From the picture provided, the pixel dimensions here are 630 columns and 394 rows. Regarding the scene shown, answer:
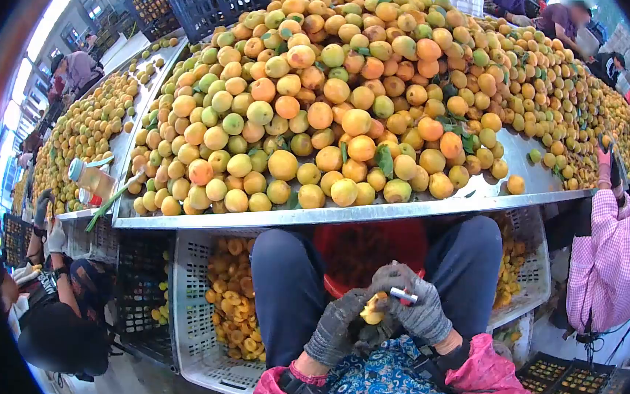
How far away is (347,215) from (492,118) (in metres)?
0.42

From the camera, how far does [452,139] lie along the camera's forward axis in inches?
14.58

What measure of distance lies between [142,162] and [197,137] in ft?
0.74

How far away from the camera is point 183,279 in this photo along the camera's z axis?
60.0 cm

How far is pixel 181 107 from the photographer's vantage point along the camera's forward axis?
411 mm

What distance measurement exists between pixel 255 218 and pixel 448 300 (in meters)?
0.38

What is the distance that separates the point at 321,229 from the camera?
0.61 m

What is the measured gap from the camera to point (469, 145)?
0.40 meters

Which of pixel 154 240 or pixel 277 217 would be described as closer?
pixel 277 217

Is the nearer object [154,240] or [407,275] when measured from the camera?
[407,275]

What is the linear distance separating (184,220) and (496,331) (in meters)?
1.06

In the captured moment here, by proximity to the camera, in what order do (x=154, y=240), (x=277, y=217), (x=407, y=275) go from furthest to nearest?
1. (x=154, y=240)
2. (x=277, y=217)
3. (x=407, y=275)

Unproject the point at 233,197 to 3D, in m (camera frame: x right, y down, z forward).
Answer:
(-0.150, 0.000, 0.399)

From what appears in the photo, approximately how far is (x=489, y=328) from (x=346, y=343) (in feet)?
1.51

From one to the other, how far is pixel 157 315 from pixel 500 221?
146.8cm

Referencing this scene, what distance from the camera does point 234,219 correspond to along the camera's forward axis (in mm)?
413

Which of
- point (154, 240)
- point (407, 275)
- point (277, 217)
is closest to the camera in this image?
point (407, 275)

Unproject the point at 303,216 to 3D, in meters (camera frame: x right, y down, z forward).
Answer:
(-0.020, 0.033, 0.383)

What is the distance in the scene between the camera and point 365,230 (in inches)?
29.54

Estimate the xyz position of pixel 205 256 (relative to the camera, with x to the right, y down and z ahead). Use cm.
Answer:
(-40.5, 21.4, 74.4)

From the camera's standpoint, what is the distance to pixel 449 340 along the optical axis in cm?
24.1

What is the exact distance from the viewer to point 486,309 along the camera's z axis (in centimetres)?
28.1

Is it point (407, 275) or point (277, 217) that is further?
point (277, 217)
